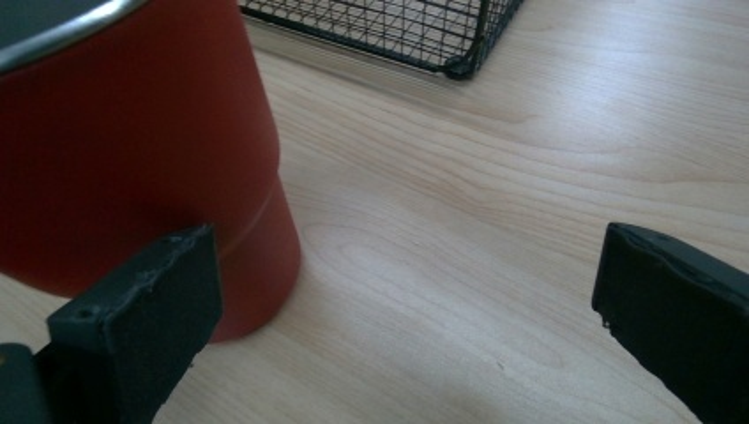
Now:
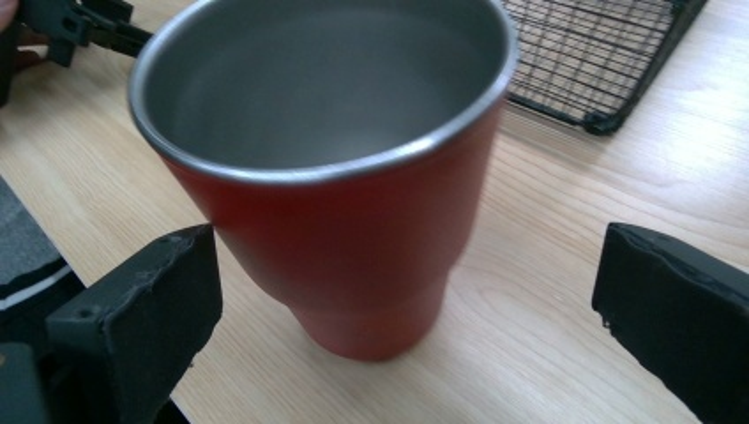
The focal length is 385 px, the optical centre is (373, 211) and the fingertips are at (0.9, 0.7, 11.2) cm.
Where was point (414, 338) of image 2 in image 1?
[272, 307]
